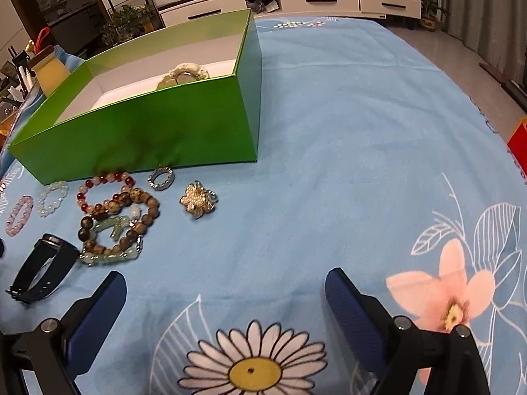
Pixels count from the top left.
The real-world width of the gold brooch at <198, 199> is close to 2.4 cm.
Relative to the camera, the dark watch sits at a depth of 16.3 cm.
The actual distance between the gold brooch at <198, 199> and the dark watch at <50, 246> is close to 13.1 cm.
